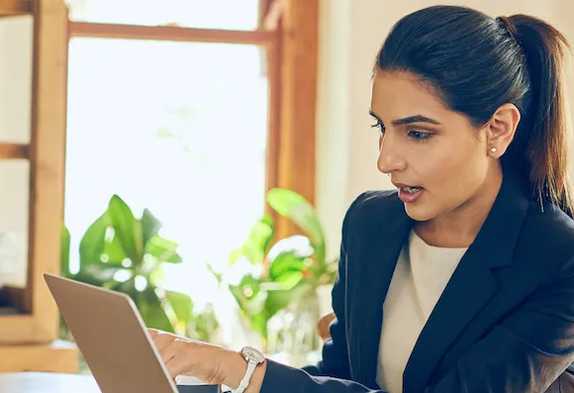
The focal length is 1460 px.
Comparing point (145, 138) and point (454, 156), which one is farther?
point (145, 138)

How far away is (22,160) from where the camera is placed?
326 centimetres

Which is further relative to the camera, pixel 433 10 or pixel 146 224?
pixel 146 224

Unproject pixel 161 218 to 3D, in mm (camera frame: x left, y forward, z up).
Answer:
(343, 4056, -59)

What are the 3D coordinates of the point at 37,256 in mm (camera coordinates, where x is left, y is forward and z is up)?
(545, 3247, -131)

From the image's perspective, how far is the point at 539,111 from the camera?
2.07m

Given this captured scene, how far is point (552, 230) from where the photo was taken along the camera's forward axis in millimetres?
1928

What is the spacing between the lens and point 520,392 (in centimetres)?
179

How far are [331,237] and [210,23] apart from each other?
684 millimetres

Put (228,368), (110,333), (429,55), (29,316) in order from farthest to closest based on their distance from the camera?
(29,316)
(429,55)
(228,368)
(110,333)

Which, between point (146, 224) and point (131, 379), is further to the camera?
point (146, 224)

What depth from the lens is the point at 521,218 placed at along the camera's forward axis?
195cm

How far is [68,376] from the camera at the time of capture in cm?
216

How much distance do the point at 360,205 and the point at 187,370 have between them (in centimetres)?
60

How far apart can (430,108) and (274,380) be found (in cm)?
50

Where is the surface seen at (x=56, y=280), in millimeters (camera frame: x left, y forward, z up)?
(229, 1483, -84)

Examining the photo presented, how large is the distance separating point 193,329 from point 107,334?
245 cm

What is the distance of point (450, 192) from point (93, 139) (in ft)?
6.98

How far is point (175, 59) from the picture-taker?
406 centimetres

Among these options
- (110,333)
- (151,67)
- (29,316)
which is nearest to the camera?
(110,333)

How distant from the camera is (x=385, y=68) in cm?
203

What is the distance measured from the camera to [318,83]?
4149 mm

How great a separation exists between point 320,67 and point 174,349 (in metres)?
2.55
